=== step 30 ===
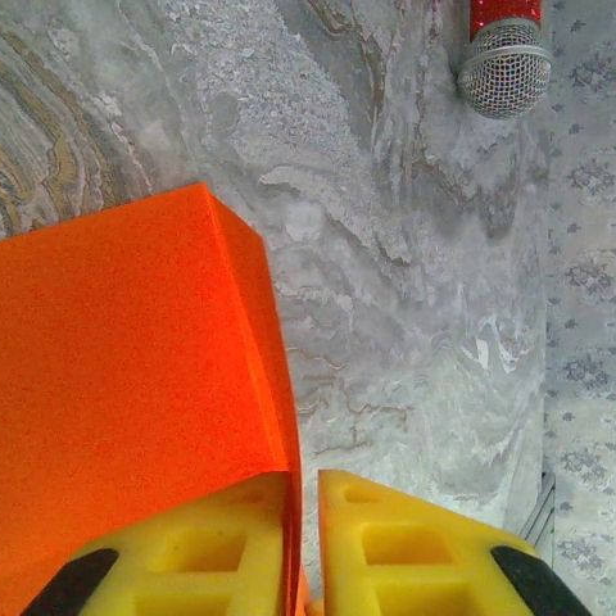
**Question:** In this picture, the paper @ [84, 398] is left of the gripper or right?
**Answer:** left

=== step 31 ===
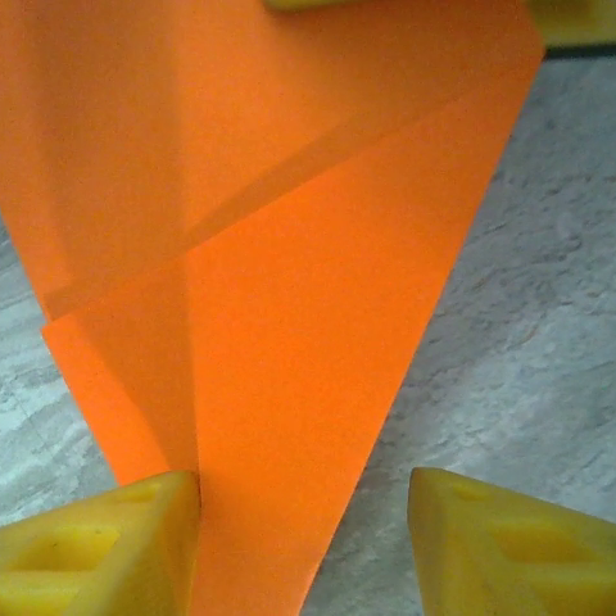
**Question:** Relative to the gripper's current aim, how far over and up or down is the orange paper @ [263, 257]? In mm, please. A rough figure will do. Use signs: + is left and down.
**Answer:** [7, -43]

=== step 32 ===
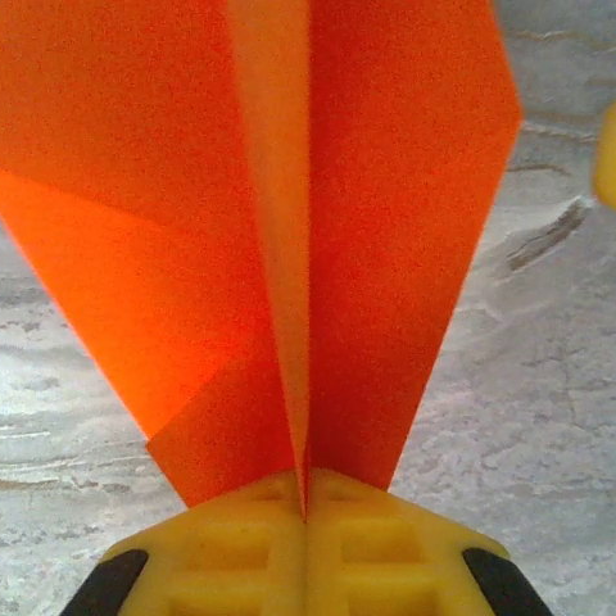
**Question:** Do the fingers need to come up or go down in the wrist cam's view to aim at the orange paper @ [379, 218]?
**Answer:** up

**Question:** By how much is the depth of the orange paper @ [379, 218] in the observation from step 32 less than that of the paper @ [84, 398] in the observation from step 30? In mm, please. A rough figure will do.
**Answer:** 31

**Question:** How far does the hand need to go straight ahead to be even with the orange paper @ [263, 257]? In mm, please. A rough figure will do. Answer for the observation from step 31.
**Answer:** 10

